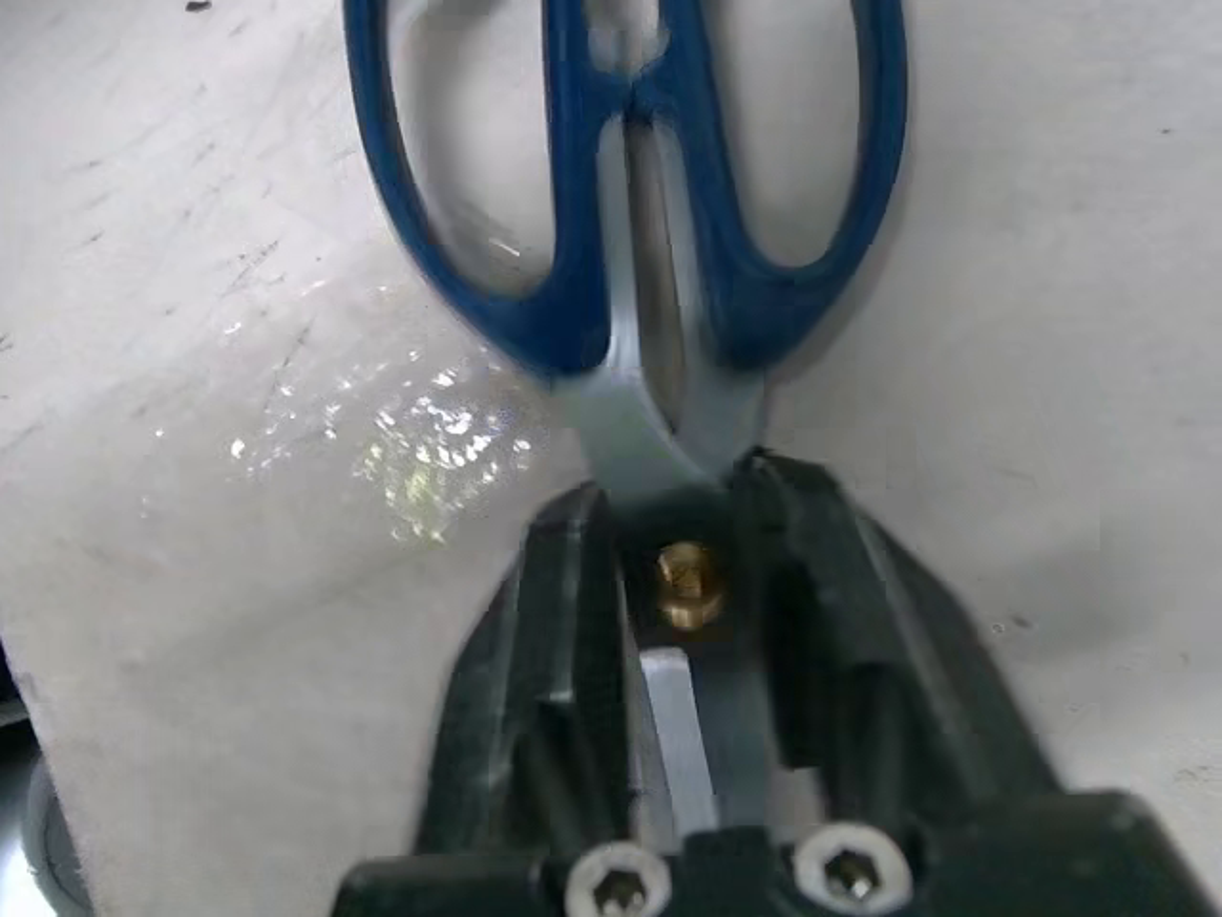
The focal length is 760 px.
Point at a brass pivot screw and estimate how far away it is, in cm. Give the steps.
Pixel: (690, 577)
Edge pixels: (689, 542), (694, 630)
Apparent size = √((694 - 689)² + (630 - 542)²) = 88 px
Physical size ≈ 1.1 cm
Distance = focal length × physical size / apparent size = 760 × 1.1 / 88 = 9.5 cm
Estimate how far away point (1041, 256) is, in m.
0.105
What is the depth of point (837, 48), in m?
0.109
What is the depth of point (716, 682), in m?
0.091
